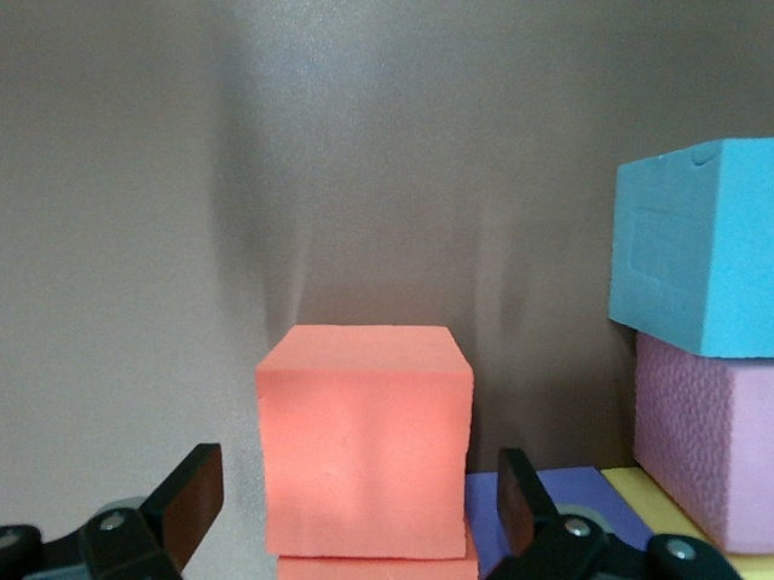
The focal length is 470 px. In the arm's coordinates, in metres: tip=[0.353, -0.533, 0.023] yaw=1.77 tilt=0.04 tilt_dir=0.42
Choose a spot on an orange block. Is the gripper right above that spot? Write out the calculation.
Orange block: at (364, 405)
Going straight down, the gripper lands at: (361, 472)
Error right in the image ≈ 0.003 m
Error up in the image ≈ 0.036 m
Image right, in the arm's axes = (cos(yaw), sin(yaw)) = (cos(1.77), sin(1.77)) = (-0.198, 0.980)
Image up, in the arm's axes = (-sin(yaw), cos(yaw)) = (-0.980, -0.198)
Move = error right × image right + error up × image up = 0.003 × (-0.198, 0.980) + 0.036 × (-0.980, -0.198) = (-0.036, -0.004) m
Target = tip + move = (0.353, -0.533) + (-0.036, -0.004) = (0.317, -0.537) m
Length of the move = √((-0.036)² + (-0.004)²) = 0.036 m
Lined up (within 0.02 m)? 0.036 ≥ 0.02, so no
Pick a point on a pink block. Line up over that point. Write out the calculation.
Pink block: at (705, 410)
Going straight down, the gripper lands at: (361, 472)
Error right in the image ≈ 0.111 m
Error up in the image ≈ 0.025 m
Image right, in the arm's axes = (cos(yaw), sin(yaw)) = (cos(1.77), sin(1.77)) = (-0.198, 0.980)
Image up, in the arm's axes = (-sin(yaw), cos(yaw)) = (-0.980, -0.198)
Move = error right × image right + error up × image up = 0.111 × (-0.198, 0.980) + 0.025 × (-0.980, -0.198) = (-0.046, 0.104) m
Target = tip + move = (0.353, -0.533) + (-0.046, 0.104) = (0.307, -0.429) m
Length of the move = √((-0.046)² + 0.104²) = 0.114 m
Lined up before moving (within 0.02 m)? 0.114 ≥ 0.02, so no
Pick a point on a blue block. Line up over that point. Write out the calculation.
Blue block: at (692, 284)
Going straight down, the gripper lands at: (361, 472)
Error right in the image ≈ 0.101 m
Error up in the image ≈ 0.066 m
Image right, in the arm's axes = (cos(yaw), sin(yaw)) = (cos(1.77), sin(1.77)) = (-0.198, 0.980)
Image up, in the arm's axes = (-sin(yaw), cos(yaw)) = (-0.980, -0.198)
Move = error right × image right + error up × image up = 0.101 × (-0.198, 0.980) + 0.066 × (-0.980, -0.198) = (-0.085, 0.086) m
Target = tip + move = (0.353, -0.533) + (-0.085, 0.086) = (0.268, -0.447) m
Length of the move = √((-0.085)² + 0.086²) = 0.121 m
Lined up before moving (within 0.02 m)? 0.121 ≥ 0.02, so no
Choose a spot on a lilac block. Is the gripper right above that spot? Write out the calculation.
Lilac block: at (582, 486)
Going straight down, the gripper lands at: (361, 472)
Error right in the image ≈ 0.088 m
Error up in the image ≈ -0.020 m
Image right, in the arm's axes = (cos(yaw), sin(yaw)) = (cos(1.77), sin(1.77)) = (-0.198, 0.980)
Image up, in the arm's axes = (-sin(yaw), cos(yaw)) = (-0.980, -0.198)
Move = error right × image right + error up × image up = 0.088 × (-0.198, 0.980) + (-0.020) × (-0.980, -0.198) = (0.002, 0.090) m
Target = tip + move = (0.353, -0.533) + (0.002, 0.090) = (0.355, -0.443) m
Length of the move = √(0.002² + 0.090²) = 0.090 m
Lined up (within 0.02 m)? 0.090 ≥ 0.02, so no
